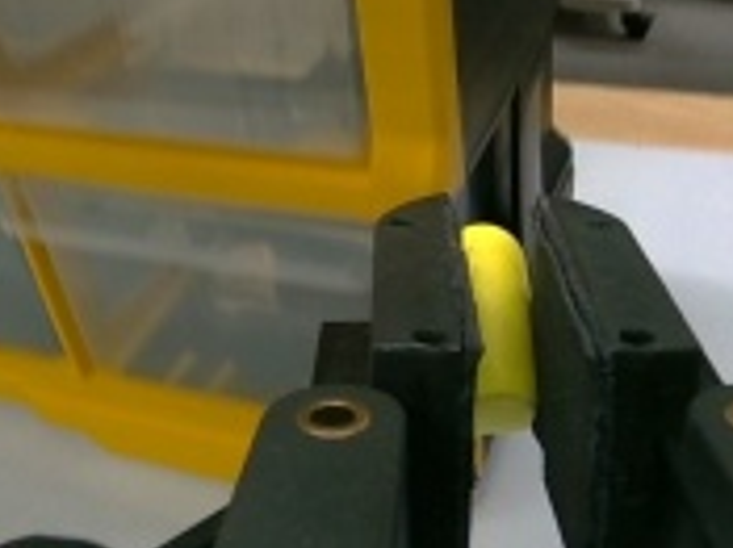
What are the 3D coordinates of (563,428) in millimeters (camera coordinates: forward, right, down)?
(85, 18, 14)

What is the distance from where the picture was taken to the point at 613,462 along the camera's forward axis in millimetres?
77

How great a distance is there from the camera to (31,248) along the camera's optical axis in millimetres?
274

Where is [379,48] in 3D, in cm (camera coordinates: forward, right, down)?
(18.4, 0.3, -4.6)

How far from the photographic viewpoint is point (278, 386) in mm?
282

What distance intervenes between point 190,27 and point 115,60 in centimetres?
2.6

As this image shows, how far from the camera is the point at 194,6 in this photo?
20.4cm

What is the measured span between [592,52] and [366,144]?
177.4cm

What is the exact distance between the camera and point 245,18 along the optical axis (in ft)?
0.657

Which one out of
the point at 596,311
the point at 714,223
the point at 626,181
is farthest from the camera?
the point at 626,181

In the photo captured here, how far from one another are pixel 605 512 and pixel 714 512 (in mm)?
14

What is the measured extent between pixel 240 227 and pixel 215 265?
12 mm

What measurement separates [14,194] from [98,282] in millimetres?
39

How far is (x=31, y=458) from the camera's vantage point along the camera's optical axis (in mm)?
317

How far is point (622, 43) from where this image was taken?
1.875 m

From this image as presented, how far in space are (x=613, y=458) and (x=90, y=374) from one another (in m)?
0.256

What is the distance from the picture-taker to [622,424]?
0.248 feet

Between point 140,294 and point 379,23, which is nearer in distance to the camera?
point 379,23

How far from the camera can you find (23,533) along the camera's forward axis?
29.2 cm

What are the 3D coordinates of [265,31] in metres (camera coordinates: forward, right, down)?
(0.200, -0.022, -0.054)

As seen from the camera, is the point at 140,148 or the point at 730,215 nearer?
the point at 140,148

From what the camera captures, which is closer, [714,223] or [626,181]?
[714,223]

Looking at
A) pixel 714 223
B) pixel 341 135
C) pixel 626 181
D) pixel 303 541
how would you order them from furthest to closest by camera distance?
pixel 626 181 > pixel 714 223 > pixel 341 135 > pixel 303 541
